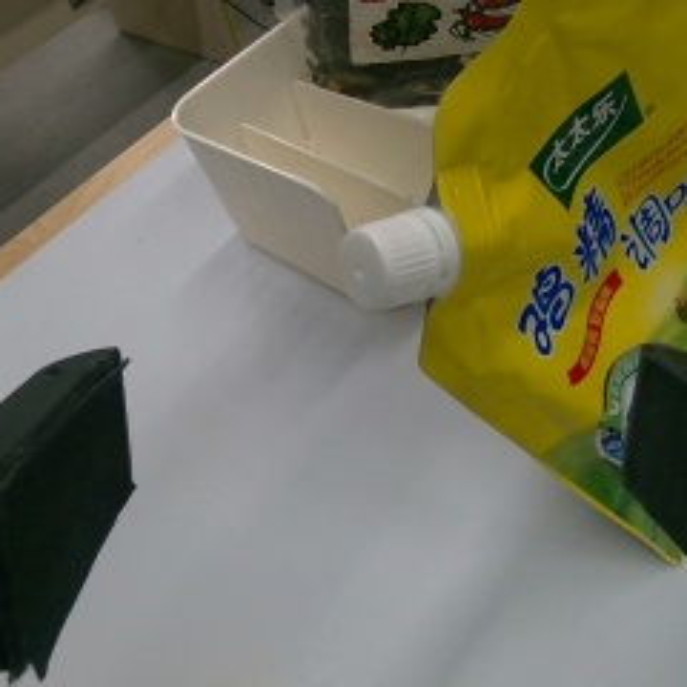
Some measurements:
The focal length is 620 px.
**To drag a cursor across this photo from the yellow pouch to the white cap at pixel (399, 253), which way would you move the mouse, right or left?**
left

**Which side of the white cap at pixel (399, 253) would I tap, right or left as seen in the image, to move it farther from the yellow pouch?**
right

